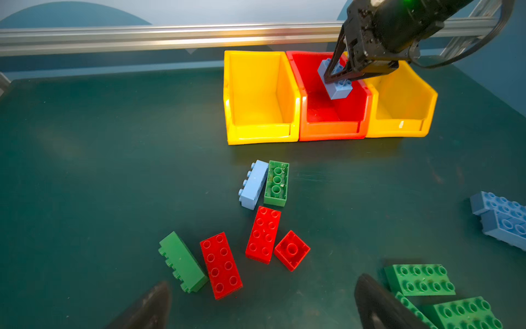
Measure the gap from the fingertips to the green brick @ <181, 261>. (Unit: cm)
14.3

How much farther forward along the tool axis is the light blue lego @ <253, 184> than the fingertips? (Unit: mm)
162

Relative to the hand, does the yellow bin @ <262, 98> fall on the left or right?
right

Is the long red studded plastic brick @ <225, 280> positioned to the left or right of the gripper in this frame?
left

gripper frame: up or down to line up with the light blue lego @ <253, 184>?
down

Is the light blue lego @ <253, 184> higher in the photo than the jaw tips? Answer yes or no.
yes

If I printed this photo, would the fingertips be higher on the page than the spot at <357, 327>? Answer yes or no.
yes

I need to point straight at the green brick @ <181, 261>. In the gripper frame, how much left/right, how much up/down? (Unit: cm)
left: 8.4, down: 8.1

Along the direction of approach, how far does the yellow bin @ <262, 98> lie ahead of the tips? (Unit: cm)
36.5

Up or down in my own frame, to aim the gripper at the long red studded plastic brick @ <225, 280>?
down

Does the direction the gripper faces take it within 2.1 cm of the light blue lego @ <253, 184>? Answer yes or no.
no

